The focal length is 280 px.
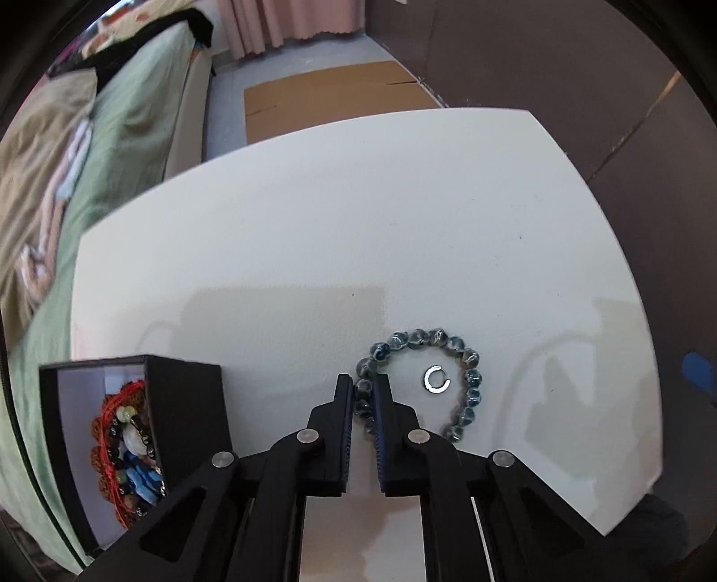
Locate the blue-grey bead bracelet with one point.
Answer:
(421, 340)

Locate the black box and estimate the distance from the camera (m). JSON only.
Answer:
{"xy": [179, 425], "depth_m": 0.081}

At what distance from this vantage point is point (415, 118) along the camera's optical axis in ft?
0.549

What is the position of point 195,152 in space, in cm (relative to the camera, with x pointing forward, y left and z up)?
(54.0, 43.4, 41.8)

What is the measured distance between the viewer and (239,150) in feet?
0.530

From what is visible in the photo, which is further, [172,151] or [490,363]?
[172,151]

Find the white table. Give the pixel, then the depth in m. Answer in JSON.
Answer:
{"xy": [359, 224], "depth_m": 0.146}

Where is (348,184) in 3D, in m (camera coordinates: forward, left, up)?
(0.153, 0.007, 0.076)

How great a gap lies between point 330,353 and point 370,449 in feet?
0.167

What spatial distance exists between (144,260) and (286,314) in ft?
0.376

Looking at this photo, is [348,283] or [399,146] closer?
[348,283]

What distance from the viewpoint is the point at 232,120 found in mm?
753

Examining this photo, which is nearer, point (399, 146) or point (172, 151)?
point (399, 146)

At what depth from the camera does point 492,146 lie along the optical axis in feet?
0.529

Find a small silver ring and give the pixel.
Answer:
(436,381)

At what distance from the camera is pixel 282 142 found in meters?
0.162

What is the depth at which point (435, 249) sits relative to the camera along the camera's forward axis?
0.143 m

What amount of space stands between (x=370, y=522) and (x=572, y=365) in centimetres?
14.3

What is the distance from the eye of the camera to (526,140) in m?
0.164

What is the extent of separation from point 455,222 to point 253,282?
0.385ft

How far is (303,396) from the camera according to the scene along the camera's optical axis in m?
0.126
